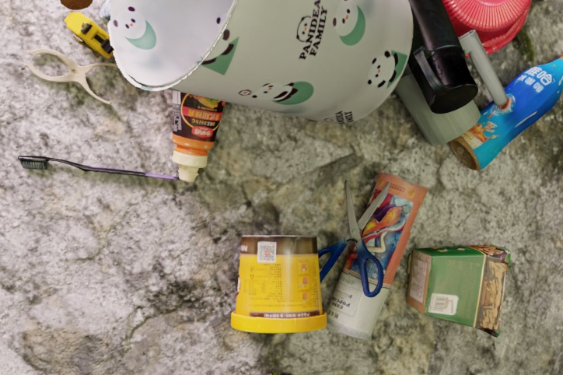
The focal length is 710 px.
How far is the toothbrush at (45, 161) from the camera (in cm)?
84.6
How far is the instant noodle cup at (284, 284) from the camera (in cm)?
88.4
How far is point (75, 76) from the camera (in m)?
0.794
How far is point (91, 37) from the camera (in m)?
0.784
